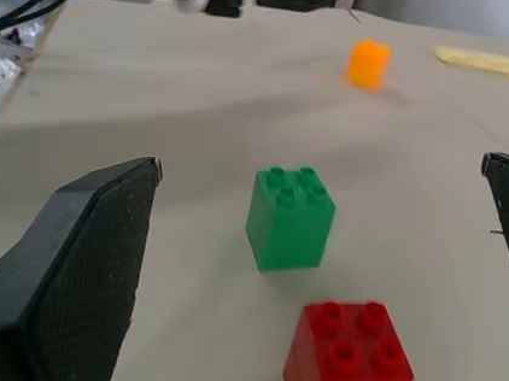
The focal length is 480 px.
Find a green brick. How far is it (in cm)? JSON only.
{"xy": [292, 210], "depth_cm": 21.9}
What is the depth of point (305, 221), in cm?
22.5
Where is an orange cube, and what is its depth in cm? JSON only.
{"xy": [370, 59], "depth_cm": 48.1}
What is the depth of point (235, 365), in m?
0.182
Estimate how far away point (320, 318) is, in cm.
16.1
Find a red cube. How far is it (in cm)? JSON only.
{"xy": [346, 373], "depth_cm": 14.6}
